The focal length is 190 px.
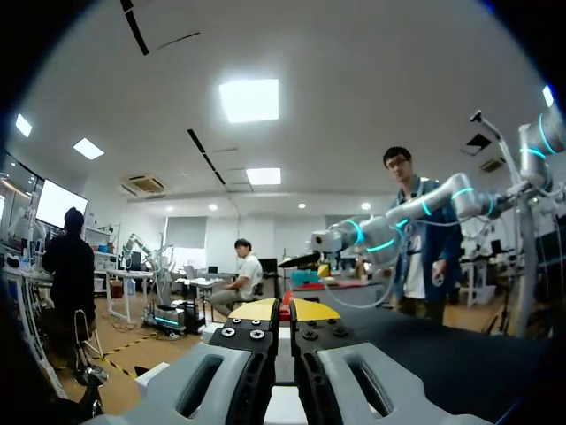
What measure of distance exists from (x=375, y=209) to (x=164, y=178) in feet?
18.128

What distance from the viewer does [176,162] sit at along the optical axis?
2667 mm

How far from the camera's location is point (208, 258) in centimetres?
530.5

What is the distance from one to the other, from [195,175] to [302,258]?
10.796 ft

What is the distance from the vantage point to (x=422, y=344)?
307 mm

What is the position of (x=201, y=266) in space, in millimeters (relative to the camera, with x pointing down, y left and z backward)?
(1456, 2654, -5232)

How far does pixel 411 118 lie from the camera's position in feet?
5.862

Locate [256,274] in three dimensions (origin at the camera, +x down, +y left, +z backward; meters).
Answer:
(0.680, 0.385, -2.223)

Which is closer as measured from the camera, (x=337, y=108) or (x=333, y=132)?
(x=337, y=108)

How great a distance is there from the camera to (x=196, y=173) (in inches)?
122.47

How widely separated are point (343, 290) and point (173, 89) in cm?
272.7

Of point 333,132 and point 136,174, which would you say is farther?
point 136,174

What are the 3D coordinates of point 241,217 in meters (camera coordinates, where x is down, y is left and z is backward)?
(-0.045, 1.388, -5.631)

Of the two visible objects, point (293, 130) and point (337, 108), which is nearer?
point (337, 108)

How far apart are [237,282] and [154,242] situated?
4.705m

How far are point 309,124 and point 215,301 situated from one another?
2507 millimetres

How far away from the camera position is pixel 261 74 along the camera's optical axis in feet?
4.511

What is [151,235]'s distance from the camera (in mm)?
4846

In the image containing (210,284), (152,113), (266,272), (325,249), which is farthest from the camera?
(266,272)

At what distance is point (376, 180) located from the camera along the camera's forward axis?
3691mm

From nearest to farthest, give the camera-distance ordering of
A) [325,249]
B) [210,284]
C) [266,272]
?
[325,249] < [210,284] < [266,272]

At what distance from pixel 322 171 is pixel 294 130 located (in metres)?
1.257

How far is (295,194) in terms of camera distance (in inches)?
163.61
